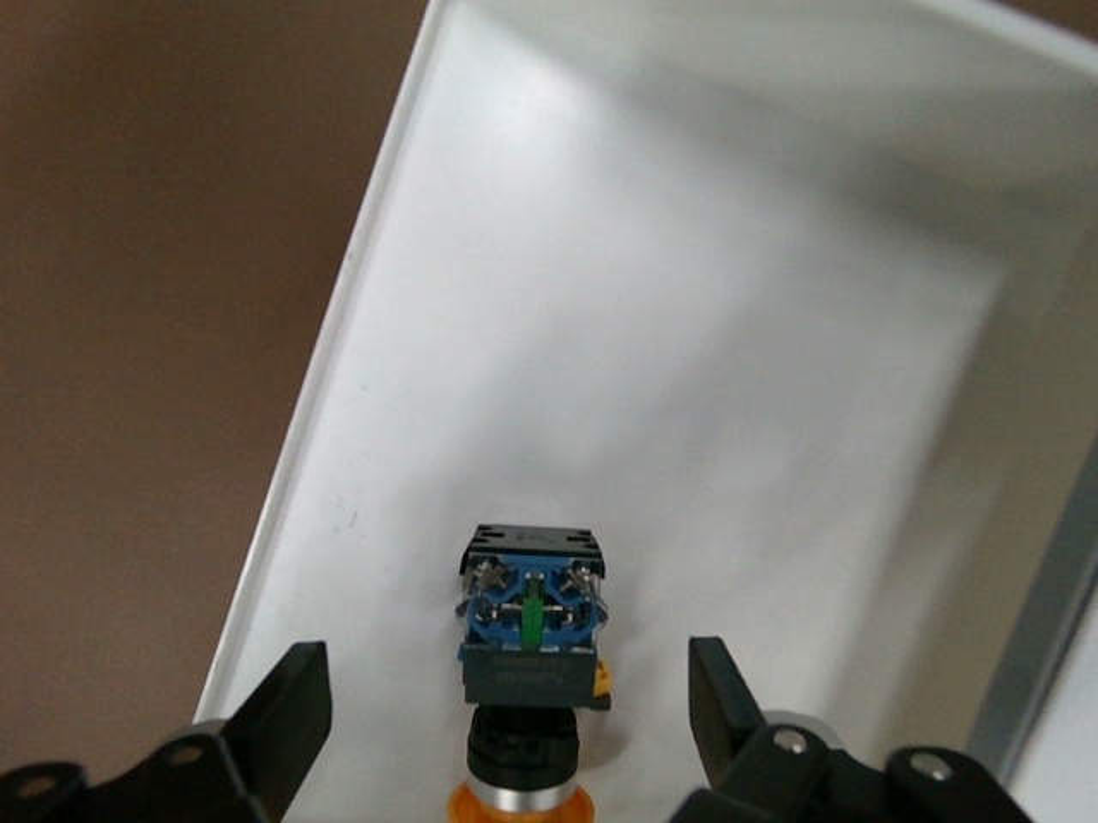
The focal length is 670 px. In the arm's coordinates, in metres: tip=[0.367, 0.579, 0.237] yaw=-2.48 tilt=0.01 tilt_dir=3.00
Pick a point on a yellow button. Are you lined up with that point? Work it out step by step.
Yellow button: at (530, 638)
Going straight down, the gripper lands at: (517, 573)
Gap right in the picture ~ 0.004 m
Gap up in the picture ~ -0.019 m
Picture right, in the arm's axes = (cos(yaw), sin(yaw)) = (cos(-2.48), sin(-2.48)) = (-0.789, -0.614)
Picture up, in the arm's axes = (-sin(yaw), cos(yaw)) = (0.614, -0.789)
Move = gap right * picture right + gap up * picture up = 0.004 * (-0.789, -0.614) + (-0.019) * (0.614, -0.789) = (-0.015, 0.013) m
Target = tip + move = (0.367, 0.579) + (-0.015, 0.013) = (0.352, 0.592) m
Distance to move = sqrt((-0.015)**2 + 0.013**2) = 0.01985 m
Lined up (within 0.02 m)? 0.01985 < 0.02, so yes
